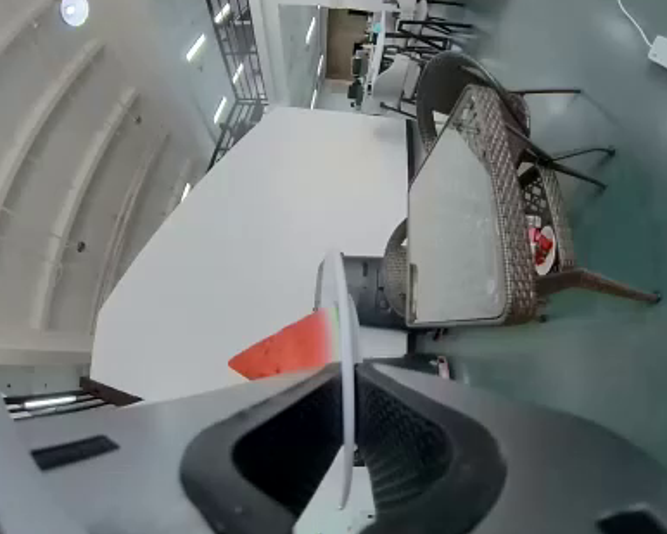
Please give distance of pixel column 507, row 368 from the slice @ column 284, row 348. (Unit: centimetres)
Approx. 143 centimetres
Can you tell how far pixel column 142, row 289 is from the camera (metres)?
Approx. 2.51 metres
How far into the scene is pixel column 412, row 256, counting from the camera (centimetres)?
Approx. 100 centimetres
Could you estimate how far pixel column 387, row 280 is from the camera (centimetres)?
Approx. 141 centimetres
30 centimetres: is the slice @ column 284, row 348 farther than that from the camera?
No
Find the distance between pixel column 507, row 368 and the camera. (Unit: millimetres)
Approx. 1140 millimetres
